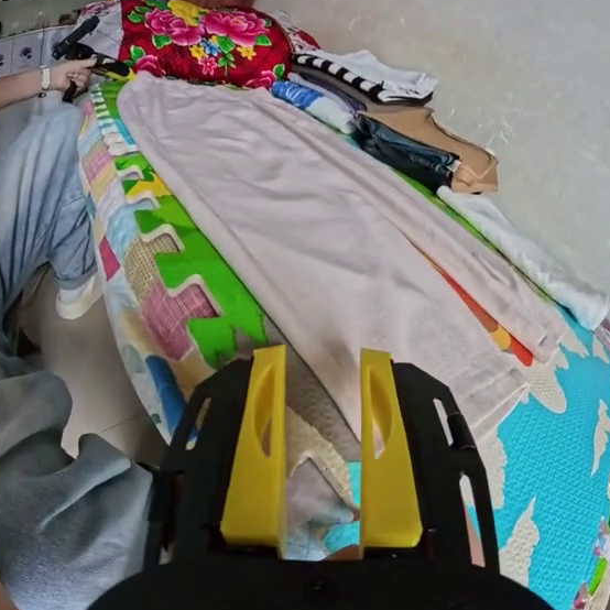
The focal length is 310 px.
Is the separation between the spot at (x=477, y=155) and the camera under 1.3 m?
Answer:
yes
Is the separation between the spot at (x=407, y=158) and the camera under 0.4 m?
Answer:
no
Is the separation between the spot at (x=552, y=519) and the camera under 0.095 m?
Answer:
no
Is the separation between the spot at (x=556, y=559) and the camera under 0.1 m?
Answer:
no
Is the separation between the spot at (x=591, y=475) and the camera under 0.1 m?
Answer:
no
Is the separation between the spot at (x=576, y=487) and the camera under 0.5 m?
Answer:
yes
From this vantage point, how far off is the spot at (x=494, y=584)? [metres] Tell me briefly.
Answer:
0.034 m or so.
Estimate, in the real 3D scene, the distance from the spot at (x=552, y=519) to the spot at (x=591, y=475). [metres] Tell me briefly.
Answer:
Somewhere around 0.144 m.
